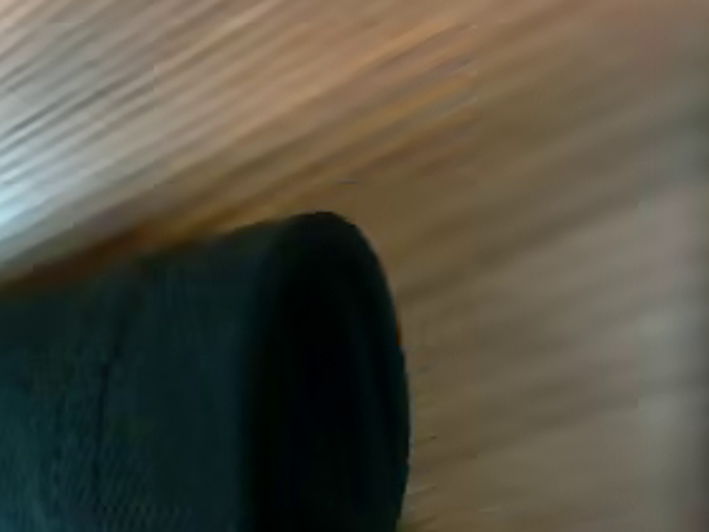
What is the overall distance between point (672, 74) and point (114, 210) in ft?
0.26

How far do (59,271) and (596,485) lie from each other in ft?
0.29

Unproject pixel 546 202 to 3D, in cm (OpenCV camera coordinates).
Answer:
(2.6, -0.9, 11.5)

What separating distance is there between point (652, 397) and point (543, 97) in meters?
0.05

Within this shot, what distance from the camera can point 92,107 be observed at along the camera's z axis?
0.12 metres

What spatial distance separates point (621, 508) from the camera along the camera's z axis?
0.417ft

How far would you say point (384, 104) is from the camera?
0.370ft

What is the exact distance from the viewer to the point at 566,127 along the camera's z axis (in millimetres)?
112

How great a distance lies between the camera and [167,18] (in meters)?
0.11

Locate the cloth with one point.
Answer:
[16, 467]

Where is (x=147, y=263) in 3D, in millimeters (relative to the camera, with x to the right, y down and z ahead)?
(-30, 0, 119)

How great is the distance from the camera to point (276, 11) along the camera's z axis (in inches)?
4.35

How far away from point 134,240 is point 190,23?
0.106ft

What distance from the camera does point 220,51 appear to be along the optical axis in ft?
0.37

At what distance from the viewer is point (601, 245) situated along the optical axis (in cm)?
11.6
